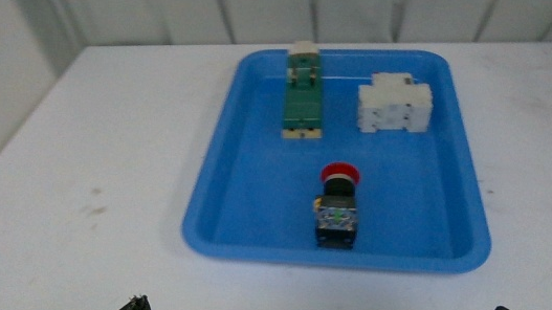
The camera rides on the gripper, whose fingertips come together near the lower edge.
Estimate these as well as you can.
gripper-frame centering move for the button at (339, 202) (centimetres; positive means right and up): [5, -11]
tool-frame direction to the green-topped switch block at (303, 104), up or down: down
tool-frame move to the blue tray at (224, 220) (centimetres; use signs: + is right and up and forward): [-6, -15, 28]
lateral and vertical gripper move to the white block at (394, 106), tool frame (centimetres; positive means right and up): [12, -6]
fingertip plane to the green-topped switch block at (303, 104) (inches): 16
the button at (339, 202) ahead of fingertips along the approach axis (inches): 10
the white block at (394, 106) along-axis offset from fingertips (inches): 15
